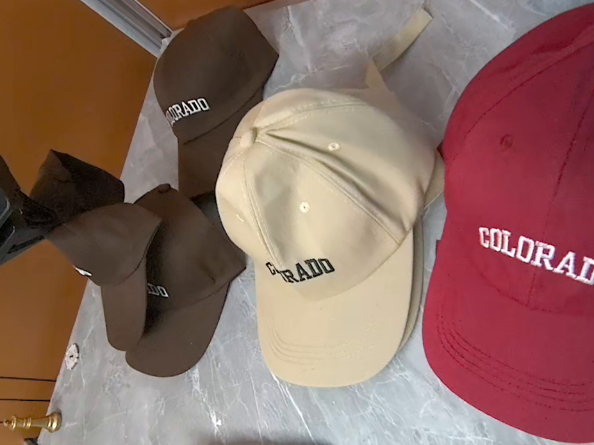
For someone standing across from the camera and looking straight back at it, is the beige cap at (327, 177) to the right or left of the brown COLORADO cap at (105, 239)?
left
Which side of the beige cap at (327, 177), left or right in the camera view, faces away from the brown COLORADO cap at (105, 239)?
right
